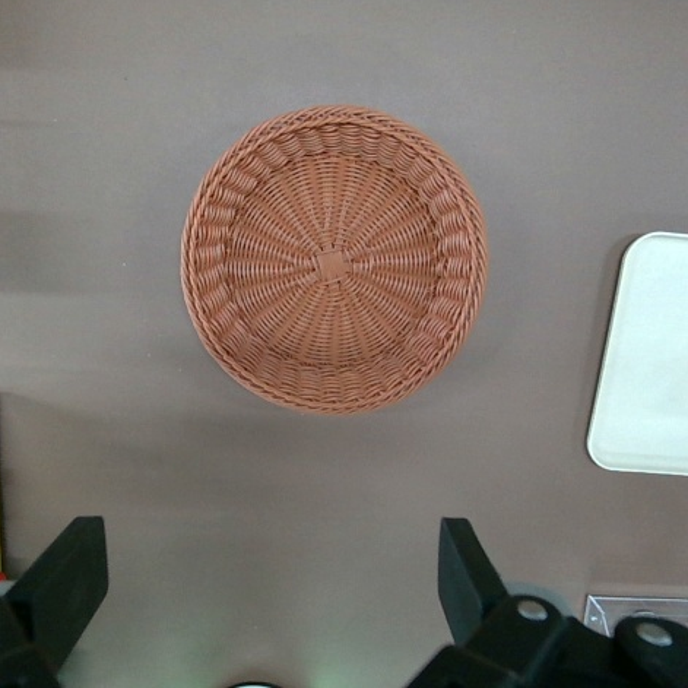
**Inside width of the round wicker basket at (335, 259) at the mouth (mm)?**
275

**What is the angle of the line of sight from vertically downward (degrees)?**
12

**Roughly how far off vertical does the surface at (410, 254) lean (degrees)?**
89

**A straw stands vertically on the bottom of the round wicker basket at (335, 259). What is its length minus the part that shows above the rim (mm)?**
45

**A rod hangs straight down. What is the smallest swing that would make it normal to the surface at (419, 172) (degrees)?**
61

